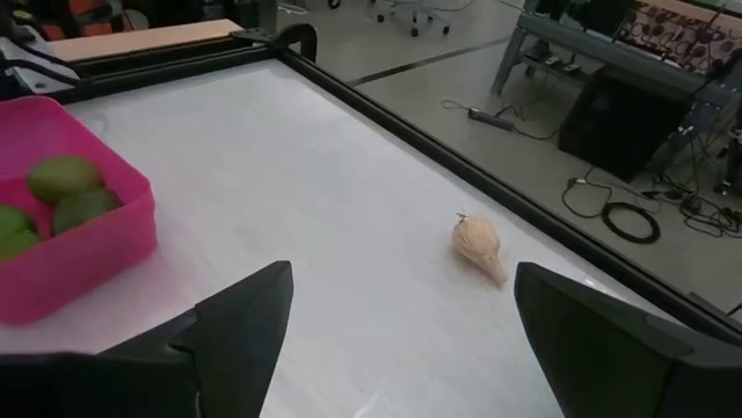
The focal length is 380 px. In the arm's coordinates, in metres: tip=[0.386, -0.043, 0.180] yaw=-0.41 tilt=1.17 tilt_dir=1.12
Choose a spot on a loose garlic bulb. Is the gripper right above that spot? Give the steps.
Loose garlic bulb: at (478, 245)
Spot straight below the gripper: below the picture
Offset right in the picture ≈ 0.102 m
Offset up in the picture ≈ 0.163 m
Picture right, in the arm's axes = (cos(yaw), sin(yaw)) = (cos(-0.41), sin(-0.41)) = (0.917, -0.399)
Picture up, in the arm's axes = (-sin(yaw), cos(yaw)) = (0.399, 0.917)
Move = offset right * picture right + offset up * picture up = 0.102 * (0.917, -0.399) + 0.163 * (0.399, 0.917) = (0.159, 0.109) m
New position = tip + move = (0.386, -0.043) + (0.159, 0.109) = (0.545, 0.066) m
Distance to move = sqrt(0.159^2 + 0.109^2) = 0.193 m
Lined up (within 0.02 m)? 0.193 >= 0.02, so no
